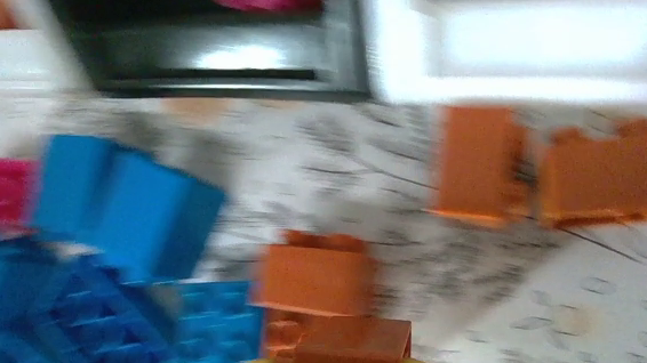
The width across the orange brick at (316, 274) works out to 0.025 m.
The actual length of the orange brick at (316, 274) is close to 0.036 m.
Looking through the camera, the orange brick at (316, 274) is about 0.133 m away.
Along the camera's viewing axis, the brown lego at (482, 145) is 0.122 m out.
